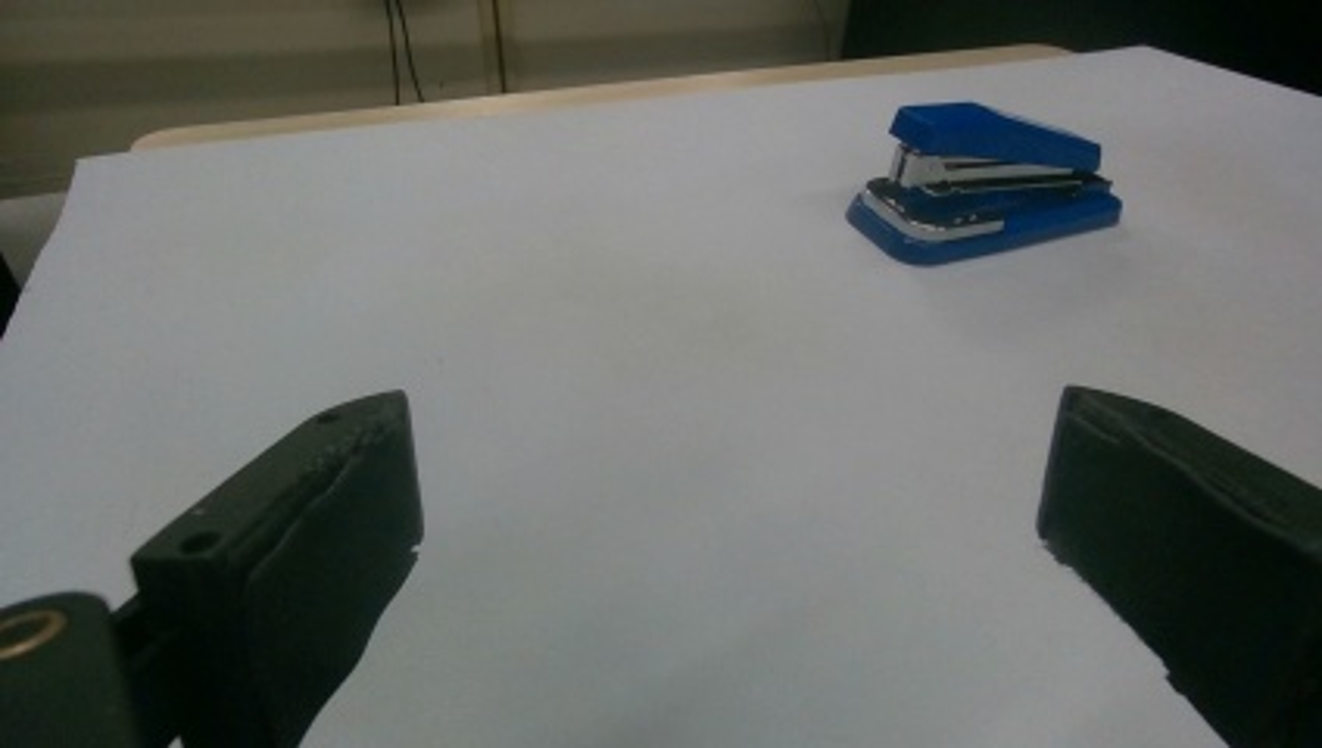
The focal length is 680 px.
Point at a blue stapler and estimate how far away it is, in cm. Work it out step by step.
Position in the image: (993, 188)
Edge pixels: (854, 198), (1099, 149)
Size in the image = √((1099 - 854)² + (198 - 149)²) = 250 px
Physical size ≈ 11.6 cm
Distance = focal length × physical size / size in the image = 680 × 11.6 / 250 = 31.6 cm
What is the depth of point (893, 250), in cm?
29.8
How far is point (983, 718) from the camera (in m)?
0.149
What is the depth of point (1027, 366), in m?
0.245
